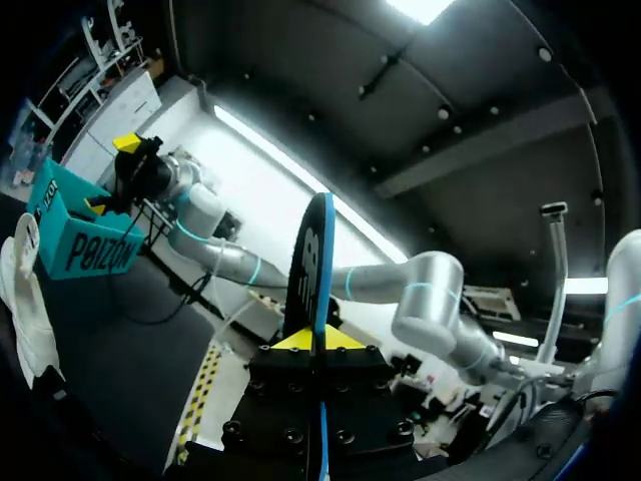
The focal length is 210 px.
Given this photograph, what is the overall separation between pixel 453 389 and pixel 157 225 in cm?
556.1

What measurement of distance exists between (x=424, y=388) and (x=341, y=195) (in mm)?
3842

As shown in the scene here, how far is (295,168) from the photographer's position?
3.003 metres

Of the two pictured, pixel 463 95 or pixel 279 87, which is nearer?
pixel 463 95

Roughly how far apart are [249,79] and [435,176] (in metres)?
3.468

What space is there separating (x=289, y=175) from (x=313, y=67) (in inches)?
69.75

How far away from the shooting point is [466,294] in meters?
2.928

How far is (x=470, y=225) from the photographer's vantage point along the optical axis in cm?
273.3

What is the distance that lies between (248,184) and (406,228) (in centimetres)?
271.2

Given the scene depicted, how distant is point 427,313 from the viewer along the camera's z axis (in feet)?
1.025

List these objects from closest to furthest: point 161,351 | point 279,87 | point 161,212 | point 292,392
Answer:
point 292,392 → point 161,351 → point 161,212 → point 279,87

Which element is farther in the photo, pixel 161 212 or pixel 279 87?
pixel 279 87

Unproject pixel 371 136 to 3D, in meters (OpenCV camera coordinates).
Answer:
(0.716, -1.556, 2.677)

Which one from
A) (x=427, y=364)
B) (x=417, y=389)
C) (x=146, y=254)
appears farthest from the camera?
(x=427, y=364)

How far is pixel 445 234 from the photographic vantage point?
330.1cm

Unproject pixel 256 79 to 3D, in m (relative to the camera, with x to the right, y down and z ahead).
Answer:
(-1.120, -2.910, 2.735)

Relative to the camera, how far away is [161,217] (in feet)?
7.059

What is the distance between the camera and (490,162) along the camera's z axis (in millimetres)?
1770

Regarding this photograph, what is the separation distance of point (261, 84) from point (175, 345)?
3942 mm

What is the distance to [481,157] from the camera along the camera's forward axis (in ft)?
4.895

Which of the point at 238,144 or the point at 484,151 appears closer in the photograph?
the point at 484,151

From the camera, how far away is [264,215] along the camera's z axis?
3077mm

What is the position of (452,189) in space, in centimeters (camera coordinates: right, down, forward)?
(186.3, -79.5, 251.4)
